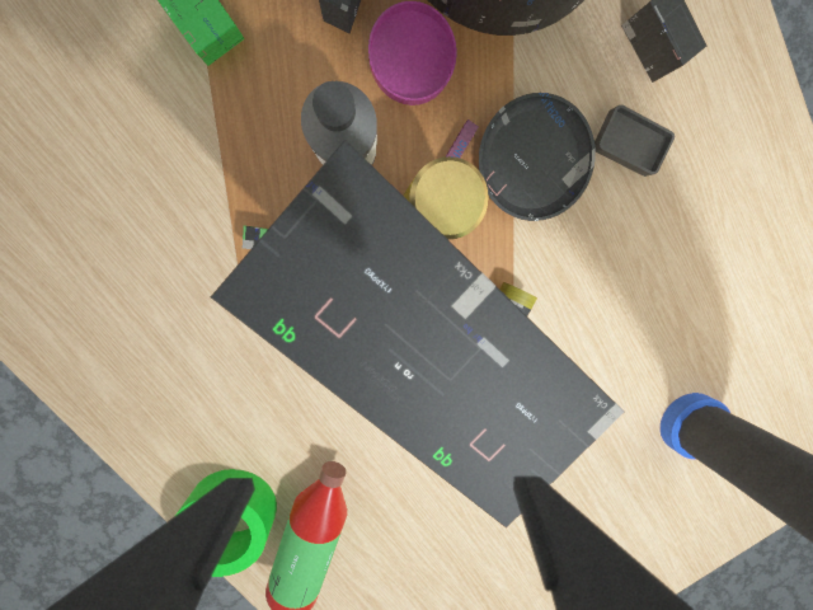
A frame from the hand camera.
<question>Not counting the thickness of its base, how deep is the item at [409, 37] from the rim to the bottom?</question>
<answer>About 1.1 cm.</answer>
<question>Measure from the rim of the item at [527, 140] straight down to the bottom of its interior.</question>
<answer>About 1.0 cm.</answer>
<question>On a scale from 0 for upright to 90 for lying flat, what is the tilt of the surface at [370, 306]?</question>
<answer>About 90°.</answer>
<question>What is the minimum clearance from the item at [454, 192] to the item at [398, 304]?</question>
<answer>About 1.1 cm.</answer>
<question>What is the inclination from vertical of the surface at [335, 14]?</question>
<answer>About 0°.</answer>
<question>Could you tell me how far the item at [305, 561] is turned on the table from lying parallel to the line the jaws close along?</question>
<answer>About 69°.</answer>
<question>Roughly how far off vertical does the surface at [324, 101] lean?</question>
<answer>About 90°.</answer>
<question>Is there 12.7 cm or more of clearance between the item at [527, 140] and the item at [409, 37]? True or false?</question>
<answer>False.</answer>
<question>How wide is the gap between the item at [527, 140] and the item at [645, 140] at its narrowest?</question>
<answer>About 0.9 cm.</answer>
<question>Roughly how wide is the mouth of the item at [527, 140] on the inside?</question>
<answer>About 12.8 cm.</answer>
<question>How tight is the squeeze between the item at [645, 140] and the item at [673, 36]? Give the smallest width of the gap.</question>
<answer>About 4.2 cm.</answer>
